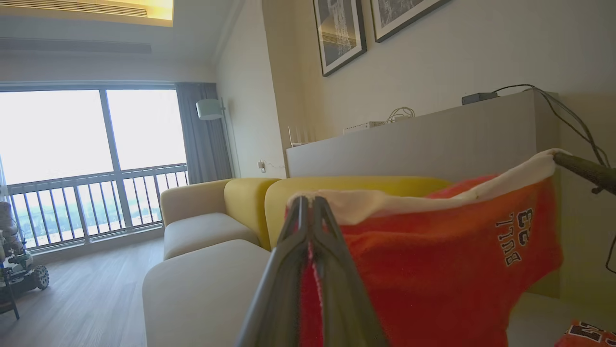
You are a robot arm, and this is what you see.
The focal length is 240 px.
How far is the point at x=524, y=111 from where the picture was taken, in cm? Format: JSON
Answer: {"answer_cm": 59.6}
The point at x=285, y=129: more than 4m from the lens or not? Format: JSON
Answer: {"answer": false}
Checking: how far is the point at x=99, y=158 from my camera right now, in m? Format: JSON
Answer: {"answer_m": 3.067}
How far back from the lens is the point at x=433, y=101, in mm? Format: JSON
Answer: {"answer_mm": 1054}
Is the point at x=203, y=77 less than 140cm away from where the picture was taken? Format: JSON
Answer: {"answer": false}
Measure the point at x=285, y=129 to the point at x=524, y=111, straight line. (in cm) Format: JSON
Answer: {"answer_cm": 151.1}
